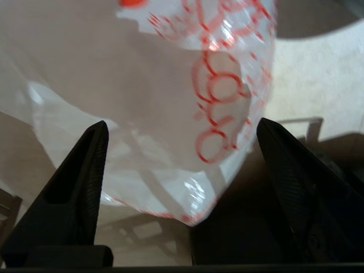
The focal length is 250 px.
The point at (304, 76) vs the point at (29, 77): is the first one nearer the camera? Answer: No.
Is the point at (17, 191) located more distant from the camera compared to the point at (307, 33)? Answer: Yes.
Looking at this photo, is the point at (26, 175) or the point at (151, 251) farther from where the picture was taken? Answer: The point at (151, 251).
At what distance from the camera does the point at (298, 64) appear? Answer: ~0.368 m.
